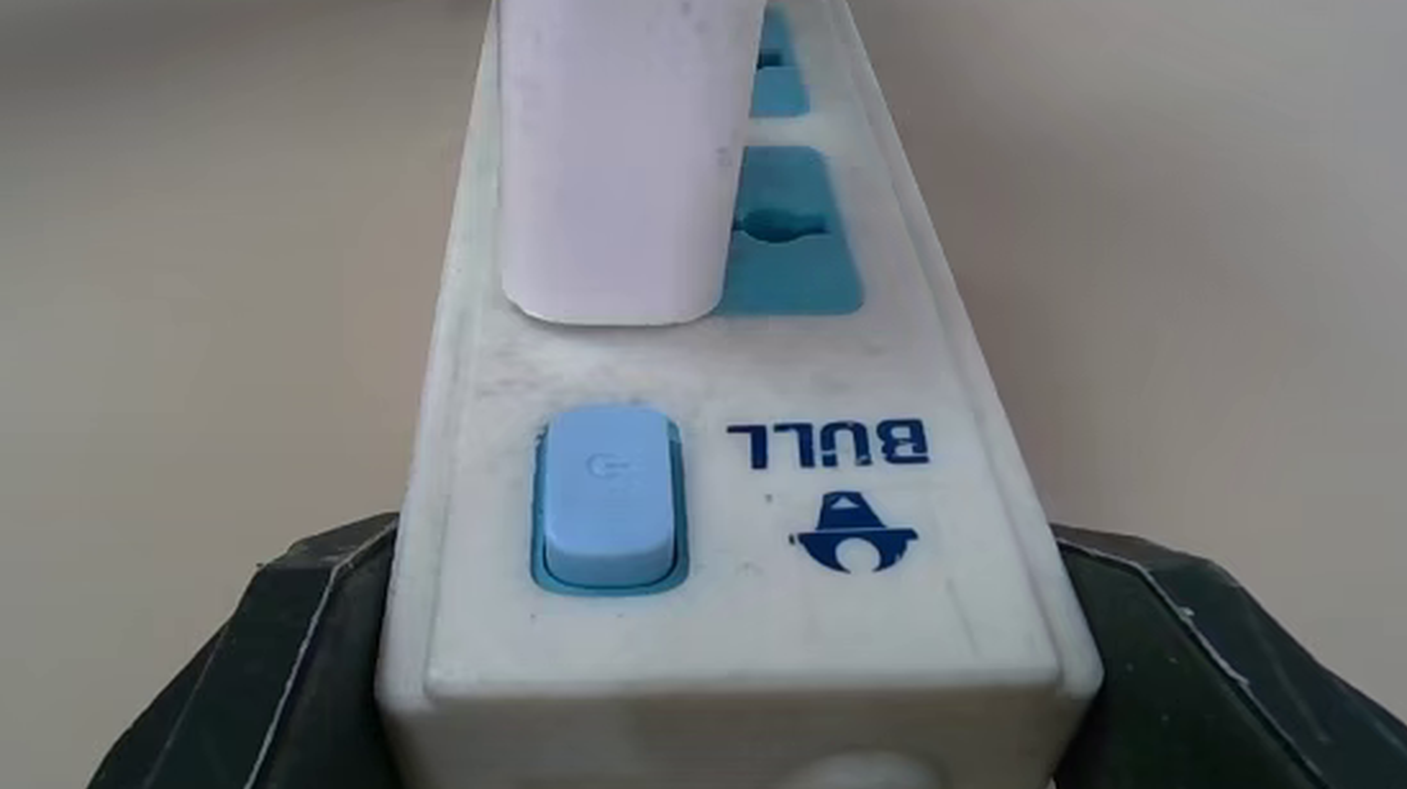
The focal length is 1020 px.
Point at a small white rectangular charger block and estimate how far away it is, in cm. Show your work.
Location: (616, 85)
Opposite edges: (501, 83), (752, 83)
Size in pixels = 752 - 501 = 251 px
Physical size ≈ 2.1 cm
Depth = focal length × physical size / size in pixels = 1020 × 2.1 / 251 = 8.5 cm
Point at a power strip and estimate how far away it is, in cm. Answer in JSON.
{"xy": [724, 457], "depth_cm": 8.8}
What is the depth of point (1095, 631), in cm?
7.9
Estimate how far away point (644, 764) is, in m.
0.079
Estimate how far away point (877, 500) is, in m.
0.084
